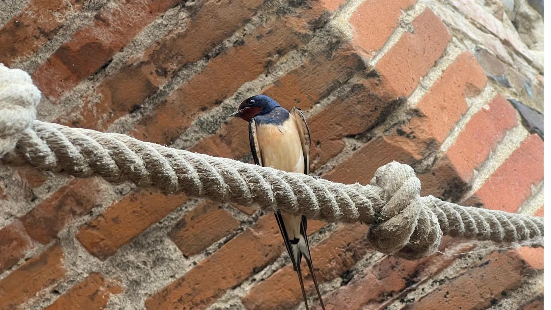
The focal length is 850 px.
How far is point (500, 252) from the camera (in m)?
0.85
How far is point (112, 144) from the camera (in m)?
0.58
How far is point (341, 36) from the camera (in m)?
0.87
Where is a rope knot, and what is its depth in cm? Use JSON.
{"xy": [403, 215], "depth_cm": 68.2}
